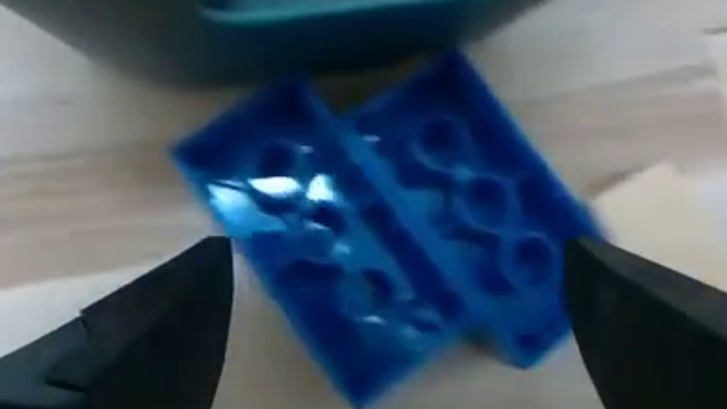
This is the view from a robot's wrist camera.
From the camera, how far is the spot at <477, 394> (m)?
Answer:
Approx. 0.152 m
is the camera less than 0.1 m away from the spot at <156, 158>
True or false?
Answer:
False
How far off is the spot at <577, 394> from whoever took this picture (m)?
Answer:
Approx. 0.156 m
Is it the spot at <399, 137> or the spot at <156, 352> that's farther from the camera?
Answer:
The spot at <399, 137>
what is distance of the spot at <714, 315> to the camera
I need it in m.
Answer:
Approx. 0.076 m
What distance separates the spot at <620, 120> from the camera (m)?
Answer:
Approx. 0.168 m
